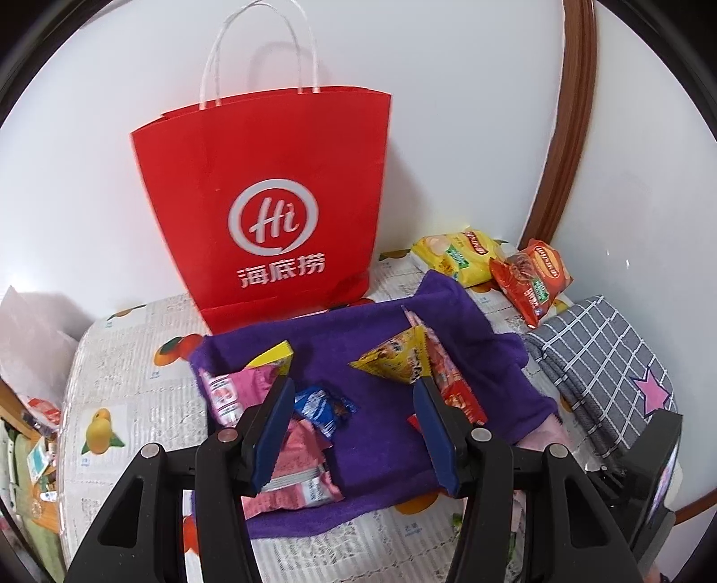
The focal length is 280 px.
Query: How far away does point <200, 477> sit from the point where this was shot? Answer in a sentence.
Result: It's 55 millimetres away.
Query: What depth does the camera see point <222, 350> at? Answer in a sentence.
Result: The depth is 285 millimetres.
Query: What's the depth to point <284, 250>? Tell me briefly.
Result: 274 millimetres from the camera.
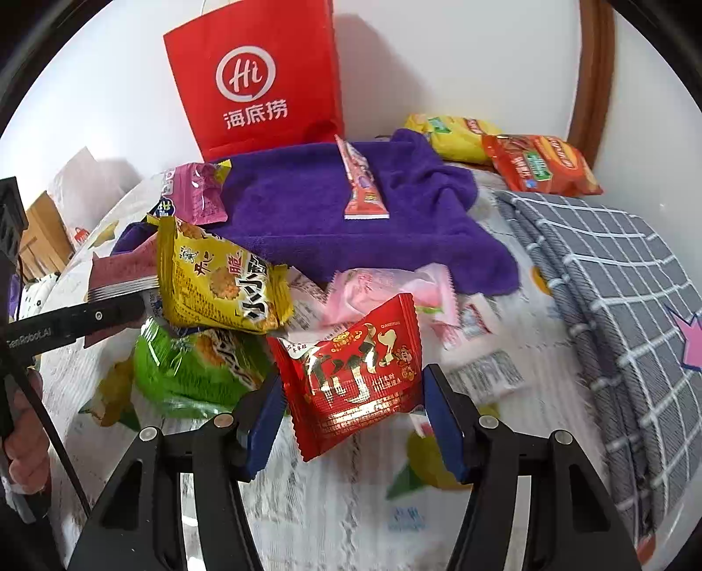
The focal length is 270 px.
Query: How far away does point <242, 424> sit from the point where this was shot? Answer in a sentence.
Result: It's 73 millimetres away.
Query: What depth does the camera see point <207, 217> at? Answer in a sentence.
Result: The depth is 245 millimetres.
Query: What's the depth to point <289, 79>? Tell me briefly.
Result: 252 millimetres from the camera.
